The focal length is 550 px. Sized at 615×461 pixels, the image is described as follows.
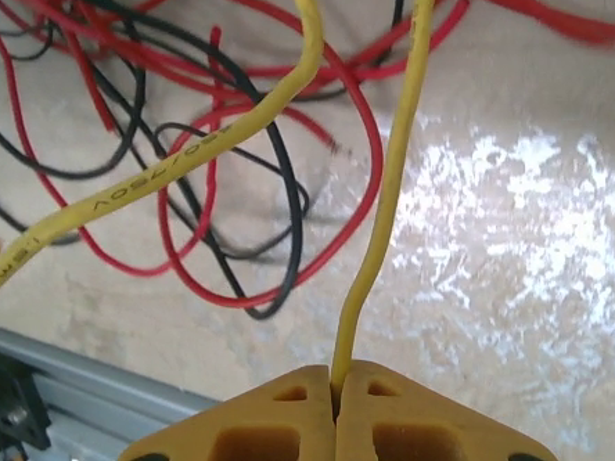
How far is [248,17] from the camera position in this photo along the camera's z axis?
163 mm

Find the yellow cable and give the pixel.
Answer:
(126, 194)

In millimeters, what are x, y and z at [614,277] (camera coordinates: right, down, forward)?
(78, 12, 135)

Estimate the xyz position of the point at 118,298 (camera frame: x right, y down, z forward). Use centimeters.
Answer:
(-9.2, 3.3, 27.4)

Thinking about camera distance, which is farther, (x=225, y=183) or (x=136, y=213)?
(x=136, y=213)

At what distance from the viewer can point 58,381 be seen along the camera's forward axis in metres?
0.358

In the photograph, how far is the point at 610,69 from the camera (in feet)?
0.379

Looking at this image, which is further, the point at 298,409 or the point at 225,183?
the point at 225,183

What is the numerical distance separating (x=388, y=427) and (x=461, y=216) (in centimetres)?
9.0

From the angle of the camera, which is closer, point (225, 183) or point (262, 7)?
point (262, 7)

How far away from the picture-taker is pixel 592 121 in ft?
0.400

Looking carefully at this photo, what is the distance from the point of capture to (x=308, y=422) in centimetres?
7.3

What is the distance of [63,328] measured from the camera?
1.059 feet

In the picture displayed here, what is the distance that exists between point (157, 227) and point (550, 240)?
0.513 feet

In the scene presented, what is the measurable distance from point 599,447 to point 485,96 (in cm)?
10.8

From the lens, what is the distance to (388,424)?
0.239 ft

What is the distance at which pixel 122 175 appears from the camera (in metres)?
0.230

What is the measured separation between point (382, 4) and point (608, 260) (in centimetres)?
8.7
